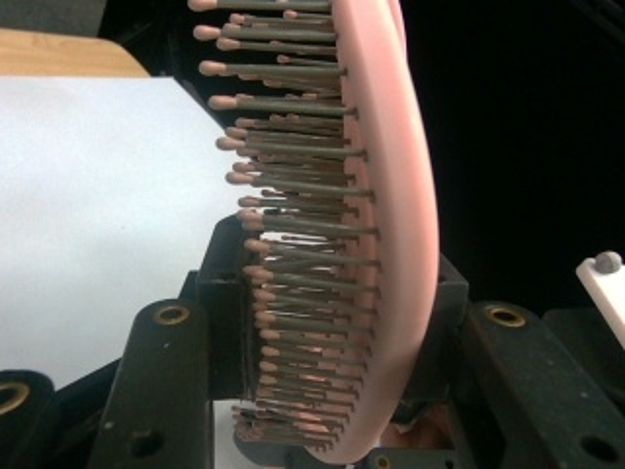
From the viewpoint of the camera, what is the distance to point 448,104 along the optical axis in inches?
38.38

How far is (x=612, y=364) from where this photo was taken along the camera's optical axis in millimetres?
133

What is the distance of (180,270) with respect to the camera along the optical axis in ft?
0.981

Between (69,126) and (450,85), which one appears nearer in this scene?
(69,126)

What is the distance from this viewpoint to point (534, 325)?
0.075m

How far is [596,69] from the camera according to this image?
0.846 meters

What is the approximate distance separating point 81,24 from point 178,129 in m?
1.641

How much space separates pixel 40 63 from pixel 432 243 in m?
0.454

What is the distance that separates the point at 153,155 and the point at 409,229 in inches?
13.52

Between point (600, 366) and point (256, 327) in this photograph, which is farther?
point (600, 366)

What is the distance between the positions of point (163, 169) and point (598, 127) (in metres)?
0.858

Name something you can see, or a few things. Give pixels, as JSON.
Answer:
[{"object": "bristles", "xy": [290, 225]}]

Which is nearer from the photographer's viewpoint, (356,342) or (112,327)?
(356,342)

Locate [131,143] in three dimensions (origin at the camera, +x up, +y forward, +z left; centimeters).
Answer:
(8.0, 35.8, 15.8)

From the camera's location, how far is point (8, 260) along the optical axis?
0.746 feet

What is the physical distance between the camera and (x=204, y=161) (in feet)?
1.321

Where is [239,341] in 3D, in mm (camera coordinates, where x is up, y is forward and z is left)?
(-20, 79, 14)

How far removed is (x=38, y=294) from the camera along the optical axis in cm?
22.6
